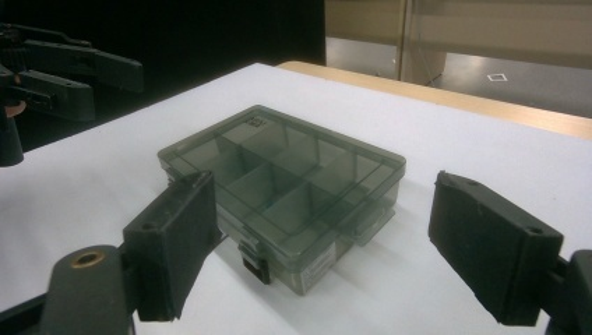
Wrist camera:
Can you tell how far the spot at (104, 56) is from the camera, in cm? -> Roughly 24.6 cm.
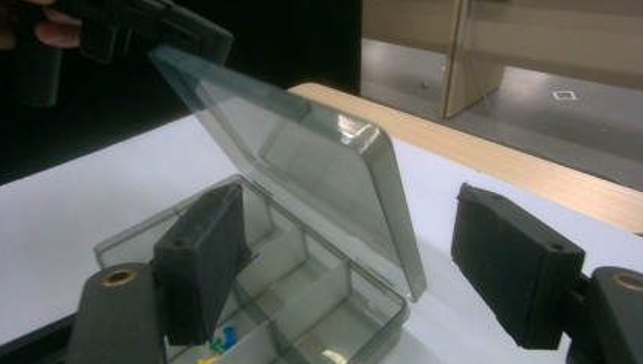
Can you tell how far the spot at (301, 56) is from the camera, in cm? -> Roughly 108.0 cm.
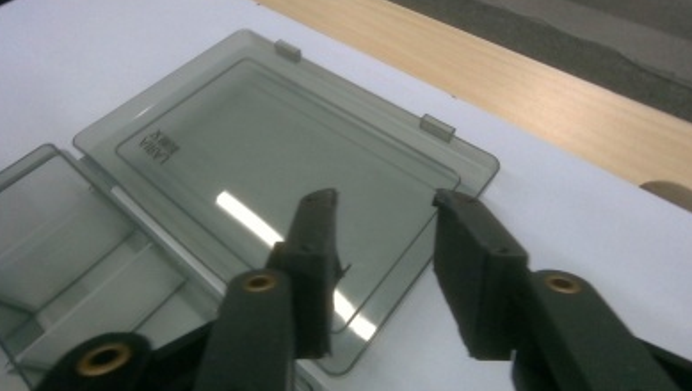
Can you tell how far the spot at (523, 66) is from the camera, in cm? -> Roughly 31.3 cm.
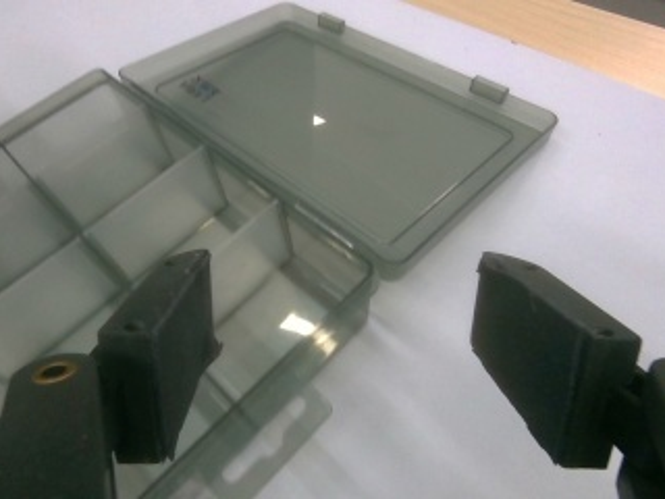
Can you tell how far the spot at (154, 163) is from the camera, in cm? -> Roughly 23.5 cm.
